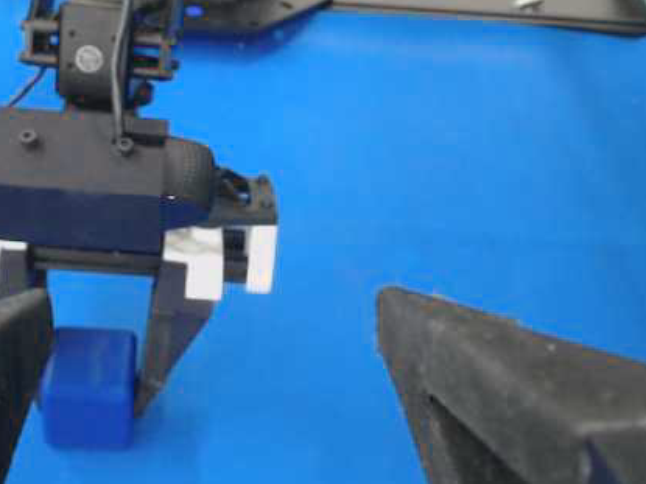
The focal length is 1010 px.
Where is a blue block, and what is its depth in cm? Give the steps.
Pixel: (86, 391)
Opposite edges: (85, 448), (90, 329)
Apparent size = √((90 - 85)² + (448 - 329)²) = 119 px
Physical size ≈ 5.3 cm
Depth = focal length · physical size / apparent size = 1010 · 5.3 / 119 = 45.0 cm
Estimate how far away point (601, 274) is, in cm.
57.0
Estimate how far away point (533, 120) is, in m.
0.67
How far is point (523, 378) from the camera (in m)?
0.10
